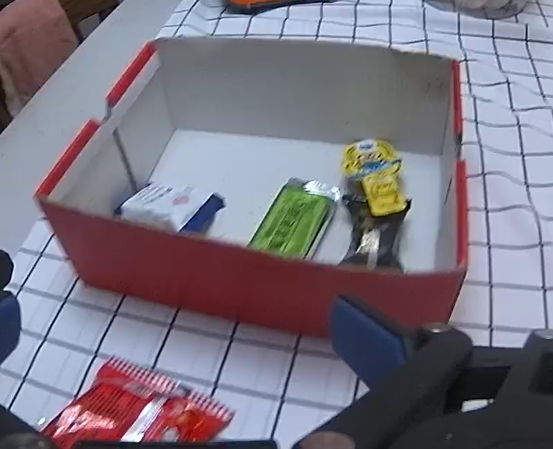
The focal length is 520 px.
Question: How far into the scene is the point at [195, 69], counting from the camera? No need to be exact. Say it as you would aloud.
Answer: forty-six centimetres

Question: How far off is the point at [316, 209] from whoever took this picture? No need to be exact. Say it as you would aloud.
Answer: forty-one centimetres

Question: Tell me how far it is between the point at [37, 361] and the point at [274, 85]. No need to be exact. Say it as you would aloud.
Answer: thirty-one centimetres

